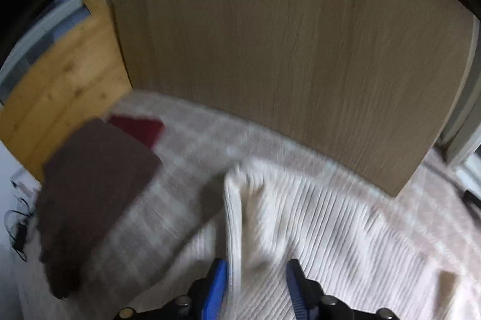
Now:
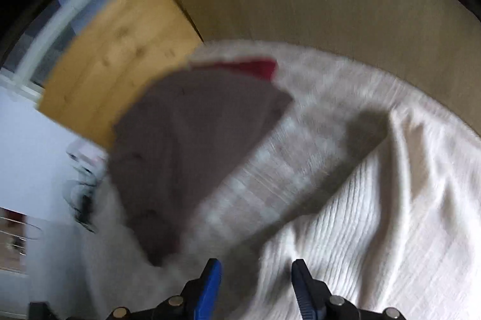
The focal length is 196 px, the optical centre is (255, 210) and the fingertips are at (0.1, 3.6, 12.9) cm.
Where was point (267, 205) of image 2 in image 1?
[130, 259]
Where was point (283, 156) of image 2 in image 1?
[145, 217]
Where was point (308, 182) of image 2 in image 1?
[158, 242]
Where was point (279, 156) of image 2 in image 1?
[144, 216]
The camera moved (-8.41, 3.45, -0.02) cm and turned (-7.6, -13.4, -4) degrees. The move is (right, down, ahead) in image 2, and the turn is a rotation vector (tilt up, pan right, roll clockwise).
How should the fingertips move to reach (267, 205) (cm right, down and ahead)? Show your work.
In image 1: (130, 259)
Lens distortion: too large to triangulate
Depth ≈ 19.5 cm
Right of the camera = (x - centre x) * depth / focal length = (267 - 255) * 19.5 / 196 = 1.2 cm
Down from the camera = (y - centre y) * depth / focal length = (205 - 210) * 19.5 / 196 = -0.5 cm
From the fingertips = (right, down, depth) - fingertips = (1.2, -0.5, 19.5) - (0.1, 3.6, 12.9) = (1.1, -4.1, 6.6) cm
Between the fingers? no
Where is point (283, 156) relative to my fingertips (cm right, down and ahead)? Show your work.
In image 1: (145, 217)
Lens distortion: too large to triangulate
Depth ≈ 20.6 cm
Right of the camera = (x - centre x) * depth / focal length = (283 - 255) * 20.6 / 196 = 2.9 cm
Down from the camera = (y - centre y) * depth / focal length = (156 - 210) * 20.6 / 196 = -5.7 cm
From the fingertips = (right, down, depth) - fingertips = (2.9, -5.7, 20.6) - (0.1, 3.6, 12.9) = (2.8, -9.3, 7.7) cm
Between the fingers? no
